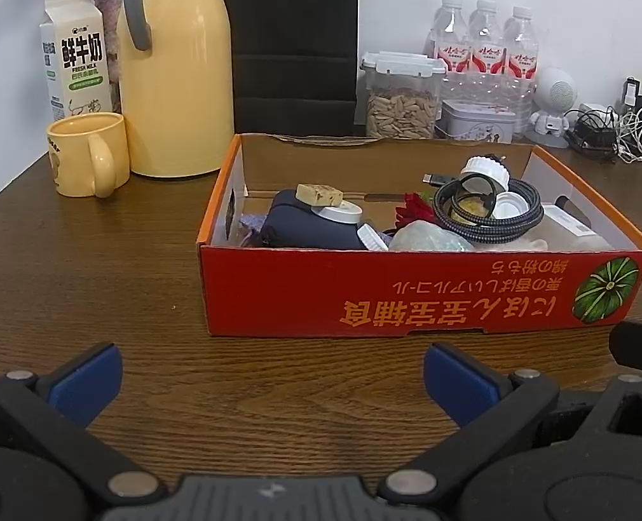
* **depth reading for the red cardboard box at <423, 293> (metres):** 0.296
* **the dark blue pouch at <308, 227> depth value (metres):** 0.337
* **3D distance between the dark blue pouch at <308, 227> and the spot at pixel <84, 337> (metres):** 0.178
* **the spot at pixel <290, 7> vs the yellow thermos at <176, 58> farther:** spot at pixel <290, 7>
